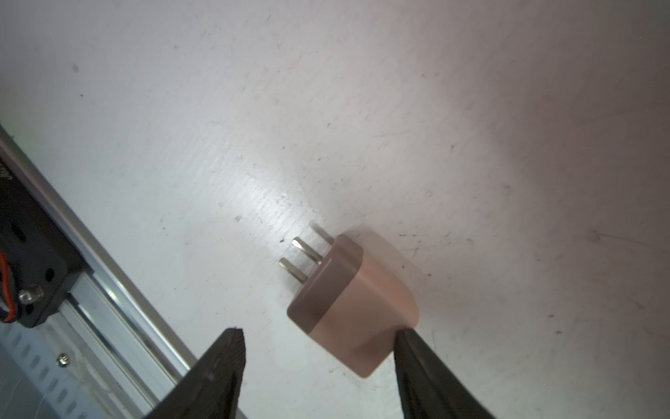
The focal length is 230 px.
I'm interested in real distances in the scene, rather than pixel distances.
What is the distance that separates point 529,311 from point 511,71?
0.101 meters

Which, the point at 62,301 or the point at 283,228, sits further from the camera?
the point at 62,301

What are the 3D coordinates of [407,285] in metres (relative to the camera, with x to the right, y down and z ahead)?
(0.042, 0.036, 0.119)

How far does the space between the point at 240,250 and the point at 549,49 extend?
0.168 metres

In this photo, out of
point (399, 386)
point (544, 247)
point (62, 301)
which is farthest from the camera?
point (62, 301)

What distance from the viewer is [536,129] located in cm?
10.0

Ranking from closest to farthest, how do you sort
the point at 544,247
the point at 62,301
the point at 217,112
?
the point at 544,247 → the point at 217,112 → the point at 62,301

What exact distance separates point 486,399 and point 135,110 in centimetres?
24.2

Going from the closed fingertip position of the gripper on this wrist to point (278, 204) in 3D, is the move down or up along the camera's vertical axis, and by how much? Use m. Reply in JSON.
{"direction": "up", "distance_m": 0.053}

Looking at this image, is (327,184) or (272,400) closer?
(327,184)

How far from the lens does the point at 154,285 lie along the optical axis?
6.03 inches

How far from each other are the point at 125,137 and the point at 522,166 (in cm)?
21.3

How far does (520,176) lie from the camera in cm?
10.3

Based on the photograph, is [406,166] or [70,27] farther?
[70,27]

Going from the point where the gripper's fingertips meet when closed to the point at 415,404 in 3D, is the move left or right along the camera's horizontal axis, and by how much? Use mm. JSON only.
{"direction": "right", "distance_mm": 25}

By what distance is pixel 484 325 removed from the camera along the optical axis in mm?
114

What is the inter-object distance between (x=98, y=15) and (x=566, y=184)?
0.256 metres

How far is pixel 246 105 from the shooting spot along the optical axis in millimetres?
124

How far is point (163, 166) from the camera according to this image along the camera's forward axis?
0.458 feet

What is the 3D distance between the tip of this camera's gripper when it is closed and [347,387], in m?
0.059

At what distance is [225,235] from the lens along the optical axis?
137mm

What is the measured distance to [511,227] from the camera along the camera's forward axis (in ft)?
0.348

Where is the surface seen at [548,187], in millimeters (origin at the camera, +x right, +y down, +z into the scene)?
(97, -9, 101)

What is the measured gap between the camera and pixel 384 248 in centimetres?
11.9

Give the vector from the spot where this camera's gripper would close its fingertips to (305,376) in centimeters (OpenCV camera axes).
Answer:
(-1.2, 4.1, 4.2)

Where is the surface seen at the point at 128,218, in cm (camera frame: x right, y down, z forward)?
(-12.6, 0.5, 15.0)

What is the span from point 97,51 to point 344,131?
0.155 meters
